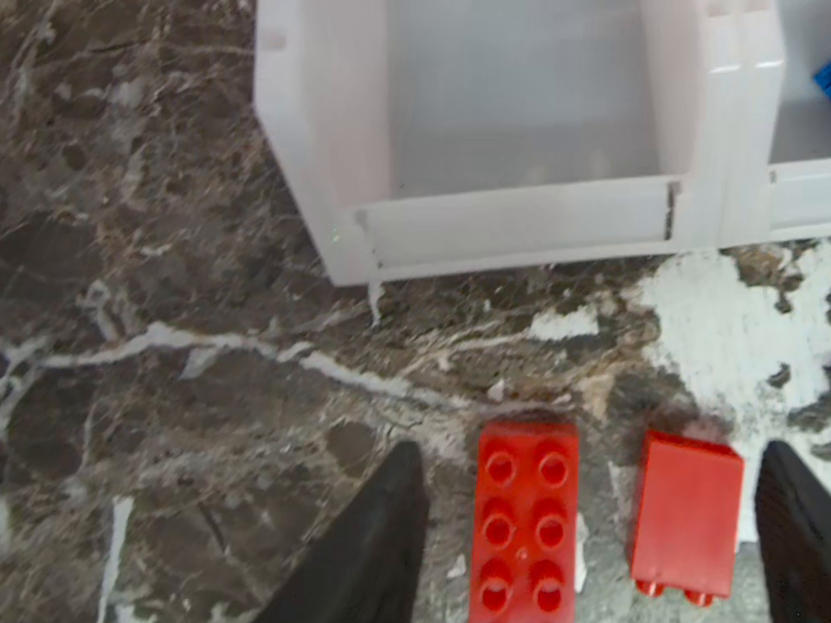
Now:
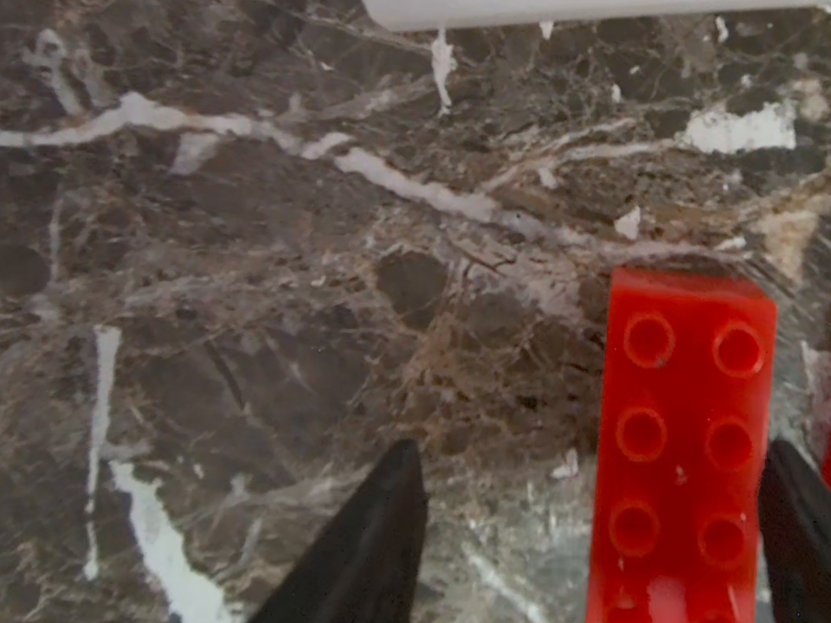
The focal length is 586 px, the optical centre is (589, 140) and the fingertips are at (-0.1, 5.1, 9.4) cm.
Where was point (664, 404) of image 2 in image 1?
[511, 511]
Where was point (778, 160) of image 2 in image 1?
[588, 342]
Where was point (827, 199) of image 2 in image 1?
[619, 365]
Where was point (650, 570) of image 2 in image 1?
out of view
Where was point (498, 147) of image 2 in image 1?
[411, 345]
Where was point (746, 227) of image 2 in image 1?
[570, 387]
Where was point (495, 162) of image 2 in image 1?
[409, 355]
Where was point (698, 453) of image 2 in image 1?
[532, 542]
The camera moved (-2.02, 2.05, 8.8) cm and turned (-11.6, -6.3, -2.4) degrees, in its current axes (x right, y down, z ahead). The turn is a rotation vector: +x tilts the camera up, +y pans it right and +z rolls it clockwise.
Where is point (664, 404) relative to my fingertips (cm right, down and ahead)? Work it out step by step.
In image 1: (511, 511)
Lens distortion: small
Corrected for the turn = (511, 511) rotated by (11.6, 6.3, 2.4) degrees = (569, 358)
Parallax in x = 569 - 664 = -95 px
Pixels from centre = 569 - 589 = -20 px
Depth = (focal length * move right - pixels from centre * move ahead) / parallax = (586 * (-2.02) - (-20) * 8.8) / (-95) = (-1183.72 - (-176)) / (-95) = -1007.72 / (-95) = 10.6 cm
Right of the camera: about 1.4 cm
Down from the camera: about 4.4 cm
From the fingertips = (right, down, depth) - fingertips = (1.4, 4.4, 10.6) - (-0.1, 5.1, 9.4) = (1.5, -0.7, 1.2) cm
Between the fingers? maybe
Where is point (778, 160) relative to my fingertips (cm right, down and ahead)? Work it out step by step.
In image 1: (588, 342)
Lens distortion: small
Corrected for the turn = (588, 342) rotated by (11.6, 6.3, 2.4) degrees = (646, 218)
Parallax in x = 646 - 778 = -132 px
Pixels from centre = 646 - 589 = 57 px
Depth = (focal length * move right - pixels from centre * move ahead) / parallax = (586 * (-2.02) - 57 * 8.8) / (-132) = (-1183.72 - 501.6) / (-132) = -1685.32 / (-132) = 12.8 cm
Right of the camera = (x - centre x) * depth / focal length = (778 - 589) * 12.8 / 586 = 4.1 cm
Down from the camera = (y - centre y) * depth / focal length = (160 - 140) * 12.8 / 586 = 0.4 cm
From the fingertips = (right, down, depth) - fingertips = (4.1, 0.4, 12.8) - (-0.1, 5.1, 9.4) = (4.2, -4.7, 3.4) cm
Between the fingers? no
